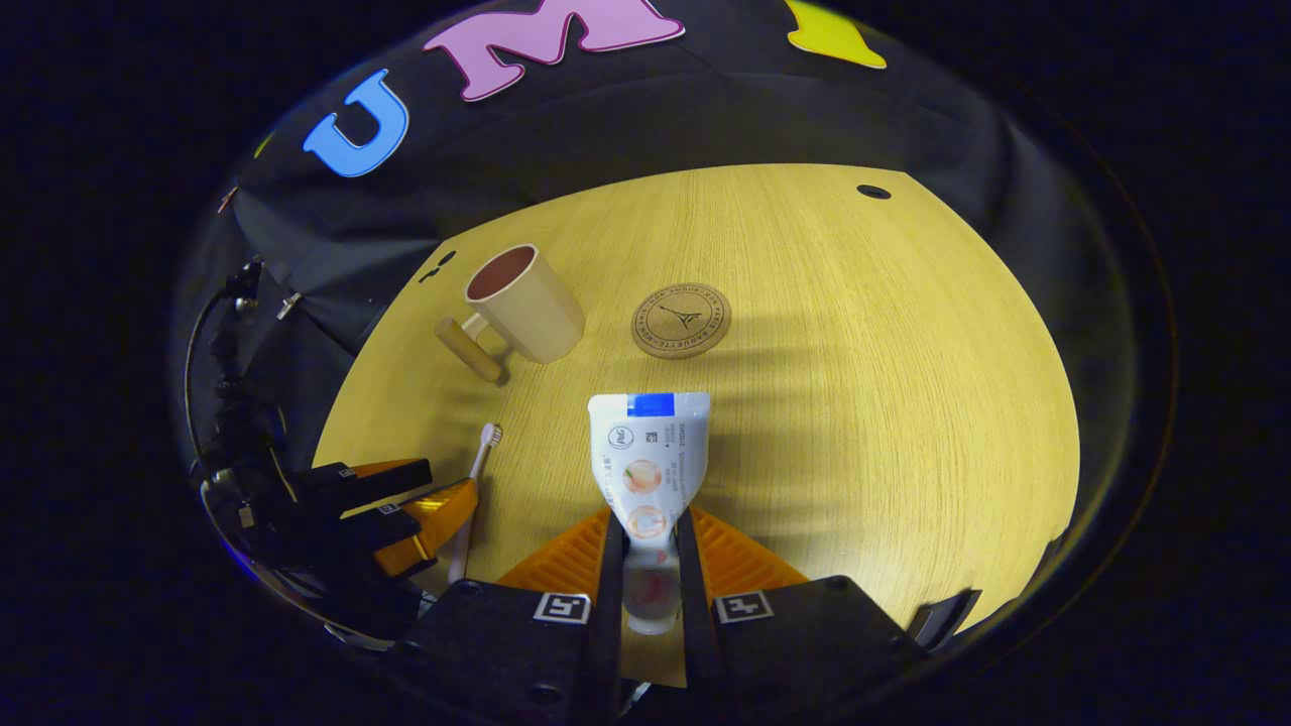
**The direction from the white toothpaste tube seen at (648, 425) to the round cork coaster seen at (683, 314) in the image: down or up?**
up

**If the robot picked up the round cork coaster seen at (683, 314), which way would it have to carry it in the image to reach the toothbrush seen at (490, 435), down or up?**
down

**Would you say the white toothpaste tube seen at (648, 425) is farther from the viewer than the toothbrush seen at (490, 435), or closer to the viewer?**
closer

**Destination is the round cork coaster seen at (683, 314). Moving the white toothpaste tube seen at (648, 425) there: closer to the camera or farther from the camera?**
farther

